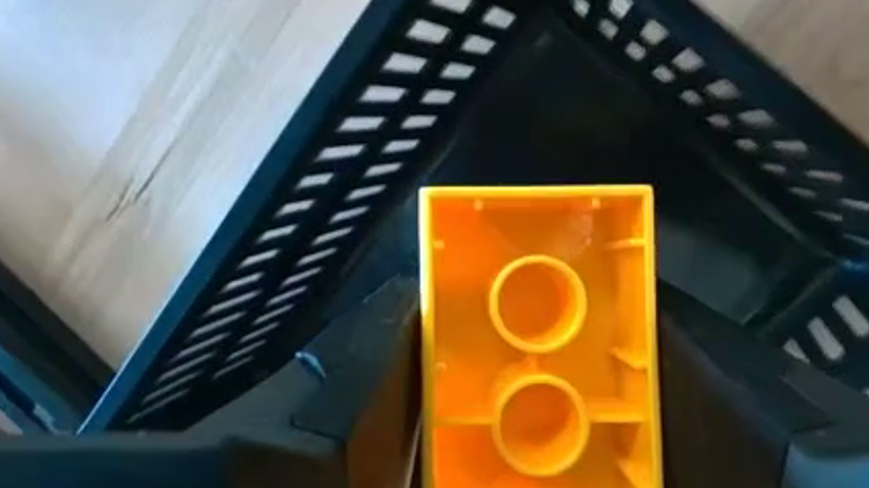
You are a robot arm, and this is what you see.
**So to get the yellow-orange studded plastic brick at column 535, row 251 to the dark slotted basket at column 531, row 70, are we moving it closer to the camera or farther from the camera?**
farther

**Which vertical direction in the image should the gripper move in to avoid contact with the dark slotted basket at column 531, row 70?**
down

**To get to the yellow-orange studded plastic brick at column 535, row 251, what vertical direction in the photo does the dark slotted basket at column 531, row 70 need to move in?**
down

